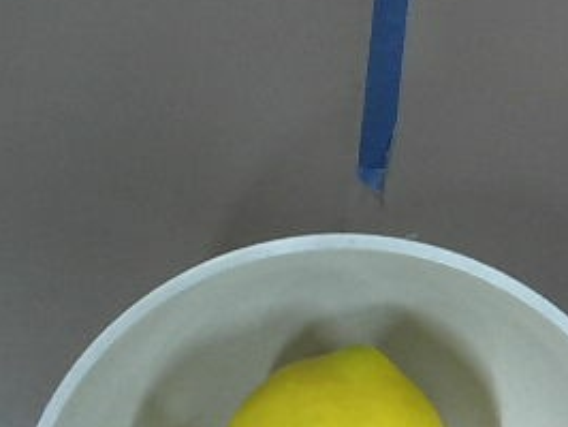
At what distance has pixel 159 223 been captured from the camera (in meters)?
0.291

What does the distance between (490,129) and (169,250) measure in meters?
0.099

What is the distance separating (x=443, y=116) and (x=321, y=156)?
0.037 metres

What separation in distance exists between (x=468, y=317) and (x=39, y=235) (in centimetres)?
12.7

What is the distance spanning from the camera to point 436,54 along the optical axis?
283 mm

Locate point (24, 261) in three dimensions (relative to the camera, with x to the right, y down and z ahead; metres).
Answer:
(-0.076, 0.014, 0.295)

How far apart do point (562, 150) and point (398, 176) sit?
47 millimetres

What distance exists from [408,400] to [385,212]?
62 millimetres

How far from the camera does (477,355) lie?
10.73 inches

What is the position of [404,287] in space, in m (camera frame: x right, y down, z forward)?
(0.032, 0.019, 0.261)

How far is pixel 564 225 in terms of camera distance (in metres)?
0.283

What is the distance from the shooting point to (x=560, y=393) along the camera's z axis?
24.3cm

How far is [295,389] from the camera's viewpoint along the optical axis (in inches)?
9.63

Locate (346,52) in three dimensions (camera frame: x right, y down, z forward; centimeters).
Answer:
(1.8, -4.7, 28.5)

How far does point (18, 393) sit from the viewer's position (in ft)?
0.973

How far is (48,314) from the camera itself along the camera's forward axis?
295 millimetres

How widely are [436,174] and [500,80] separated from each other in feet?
0.106

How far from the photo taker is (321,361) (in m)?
0.254
